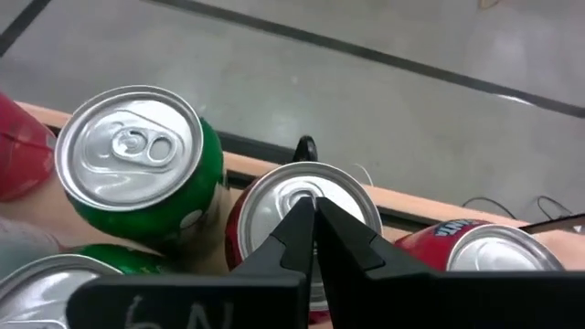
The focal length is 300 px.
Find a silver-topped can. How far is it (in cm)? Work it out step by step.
Position in the image: (139, 155)
Endpoints: (118, 236), (168, 91)
Span in pixels = √((168 − 118)² + (236 − 91)²) = 153 px
Actual span ≈ 6.0 cm
Distance = focal length × actual span / span in pixels = 300 × 6.0 / 153 = 11.8 cm
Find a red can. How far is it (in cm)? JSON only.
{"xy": [27, 138], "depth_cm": 19.2}
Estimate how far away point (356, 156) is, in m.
1.24
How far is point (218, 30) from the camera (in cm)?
141.4
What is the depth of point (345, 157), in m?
1.23
